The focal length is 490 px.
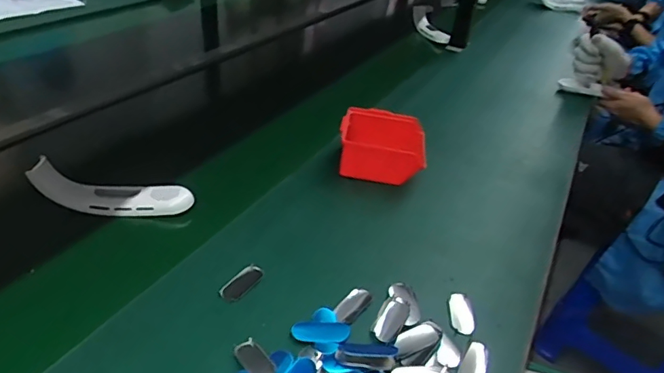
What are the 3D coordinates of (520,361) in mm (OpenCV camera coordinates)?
(193, 180, 507)

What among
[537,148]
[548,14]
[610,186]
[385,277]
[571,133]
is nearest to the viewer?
[385,277]

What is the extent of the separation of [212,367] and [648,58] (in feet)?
3.812

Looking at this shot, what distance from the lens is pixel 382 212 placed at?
68.8cm

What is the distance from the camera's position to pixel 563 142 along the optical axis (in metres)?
0.926

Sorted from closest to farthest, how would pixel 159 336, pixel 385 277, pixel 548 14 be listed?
1. pixel 159 336
2. pixel 385 277
3. pixel 548 14

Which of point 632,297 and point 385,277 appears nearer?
point 385,277

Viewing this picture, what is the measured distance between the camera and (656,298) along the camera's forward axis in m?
1.074

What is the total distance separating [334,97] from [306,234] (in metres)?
0.943

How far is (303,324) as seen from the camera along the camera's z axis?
1.700 ft

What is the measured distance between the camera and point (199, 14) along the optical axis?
1.651 meters

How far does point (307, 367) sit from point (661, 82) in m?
0.998

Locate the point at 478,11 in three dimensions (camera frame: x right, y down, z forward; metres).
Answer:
(0.499, -0.595, 1.679)

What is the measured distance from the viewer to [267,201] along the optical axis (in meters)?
0.661

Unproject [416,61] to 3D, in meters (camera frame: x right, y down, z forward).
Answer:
(0.226, -0.334, 1.321)

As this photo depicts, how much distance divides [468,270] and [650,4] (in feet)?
4.775

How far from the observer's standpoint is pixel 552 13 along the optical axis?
67.67 inches

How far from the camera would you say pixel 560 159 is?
2.836 feet

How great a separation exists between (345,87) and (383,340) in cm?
106.0

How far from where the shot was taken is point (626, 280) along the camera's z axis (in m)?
1.096

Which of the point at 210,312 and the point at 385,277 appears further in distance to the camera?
the point at 385,277

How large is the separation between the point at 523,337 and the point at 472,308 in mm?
60

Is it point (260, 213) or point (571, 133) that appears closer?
point (260, 213)
